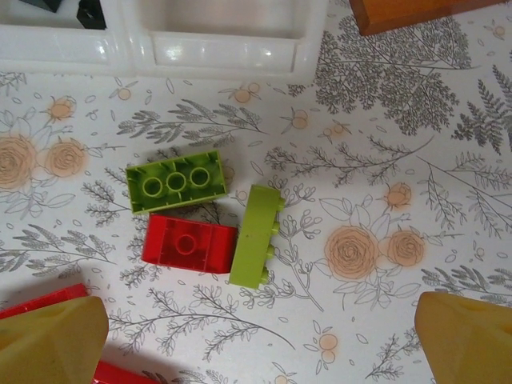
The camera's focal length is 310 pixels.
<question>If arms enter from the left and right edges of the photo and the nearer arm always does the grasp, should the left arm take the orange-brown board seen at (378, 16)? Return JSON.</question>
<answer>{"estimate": "no"}</answer>
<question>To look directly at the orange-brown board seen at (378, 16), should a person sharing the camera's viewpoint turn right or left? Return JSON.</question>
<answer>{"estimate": "right"}</answer>
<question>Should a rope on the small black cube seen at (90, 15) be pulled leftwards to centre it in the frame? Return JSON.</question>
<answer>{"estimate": "no"}</answer>
